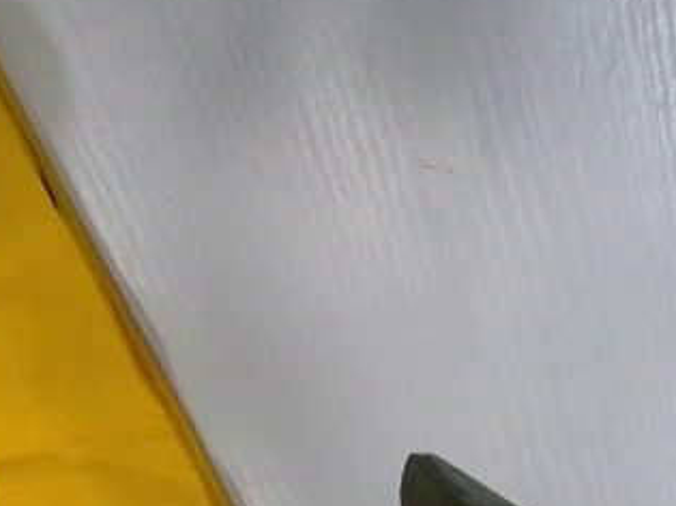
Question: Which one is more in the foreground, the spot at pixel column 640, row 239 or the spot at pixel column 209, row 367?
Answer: Closer: the spot at pixel column 640, row 239

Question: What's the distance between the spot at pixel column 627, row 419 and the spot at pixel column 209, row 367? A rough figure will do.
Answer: Roughly 114 millimeters in a straight line.

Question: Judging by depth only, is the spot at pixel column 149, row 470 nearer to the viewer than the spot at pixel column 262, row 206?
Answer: no

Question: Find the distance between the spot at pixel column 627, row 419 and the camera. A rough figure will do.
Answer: Somewhere near 231 millimeters.

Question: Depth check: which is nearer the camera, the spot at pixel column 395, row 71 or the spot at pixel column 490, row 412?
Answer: The nearer one is the spot at pixel column 395, row 71.

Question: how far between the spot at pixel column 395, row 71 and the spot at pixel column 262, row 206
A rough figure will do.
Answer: 46 millimeters or so.

